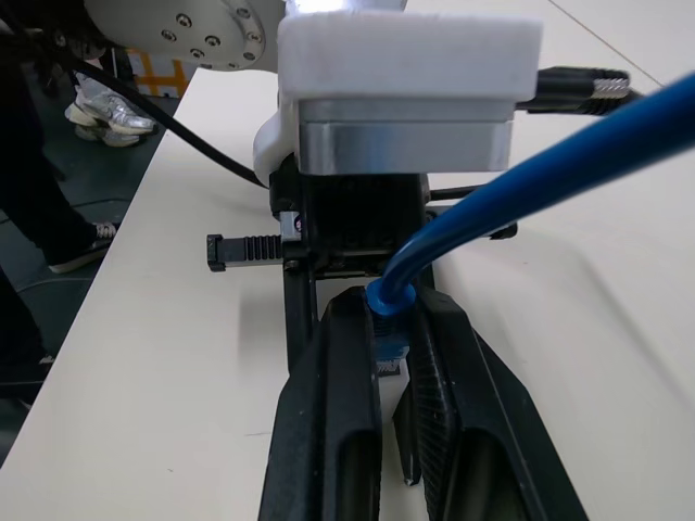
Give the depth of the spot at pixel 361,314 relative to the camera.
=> 3.1 in
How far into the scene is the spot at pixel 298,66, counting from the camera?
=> 2.9 in
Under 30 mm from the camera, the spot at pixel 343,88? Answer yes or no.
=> no
